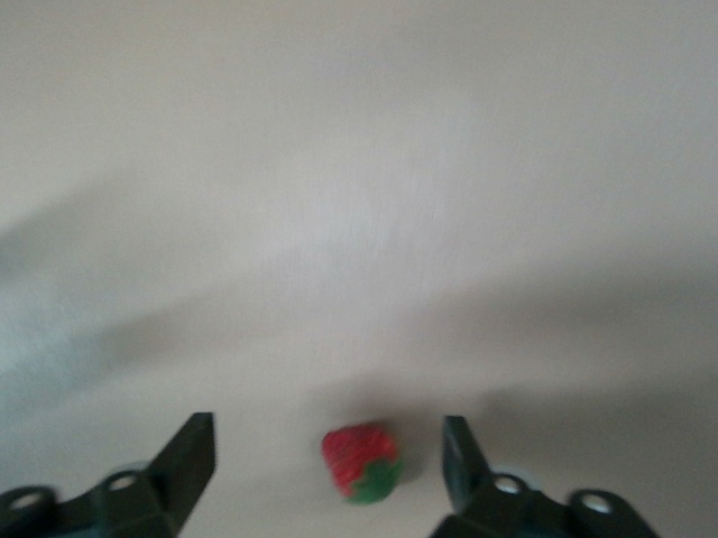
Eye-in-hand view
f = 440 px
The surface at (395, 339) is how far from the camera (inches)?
8.2 in
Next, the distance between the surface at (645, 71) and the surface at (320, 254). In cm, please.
16.2 cm
